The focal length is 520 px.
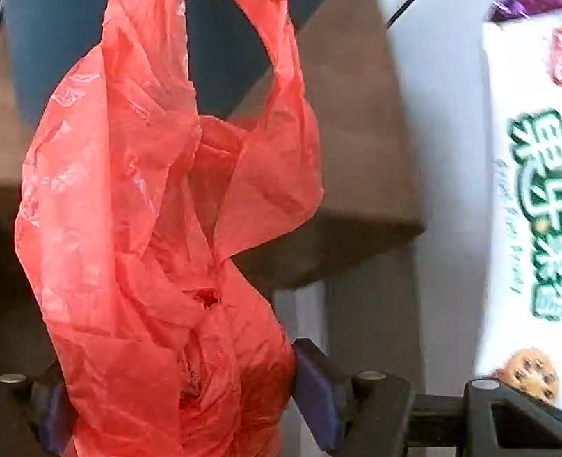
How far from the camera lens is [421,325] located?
60.6 centimetres

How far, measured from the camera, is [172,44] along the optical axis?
11.1 cm

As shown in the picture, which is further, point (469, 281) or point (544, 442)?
point (469, 281)

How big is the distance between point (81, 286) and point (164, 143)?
0.03 meters

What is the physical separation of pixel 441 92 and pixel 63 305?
59.1cm

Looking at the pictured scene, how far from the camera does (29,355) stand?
0.72 meters

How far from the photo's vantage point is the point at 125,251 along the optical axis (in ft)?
0.32

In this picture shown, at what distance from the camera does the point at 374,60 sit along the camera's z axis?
572 millimetres

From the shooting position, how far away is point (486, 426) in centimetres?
7.8

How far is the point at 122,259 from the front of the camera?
0.315 ft

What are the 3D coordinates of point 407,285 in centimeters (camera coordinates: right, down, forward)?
(16.0, 7.0, 63.7)

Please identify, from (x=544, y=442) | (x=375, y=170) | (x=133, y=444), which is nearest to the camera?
(x=544, y=442)

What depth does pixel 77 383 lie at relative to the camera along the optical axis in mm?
97

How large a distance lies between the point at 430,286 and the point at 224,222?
52.5 cm

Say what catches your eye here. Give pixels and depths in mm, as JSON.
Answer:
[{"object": "red plastic bag", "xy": [168, 196], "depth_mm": 104}]

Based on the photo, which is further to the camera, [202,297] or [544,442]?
[202,297]

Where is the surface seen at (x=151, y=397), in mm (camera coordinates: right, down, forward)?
(-26, 35, 101)
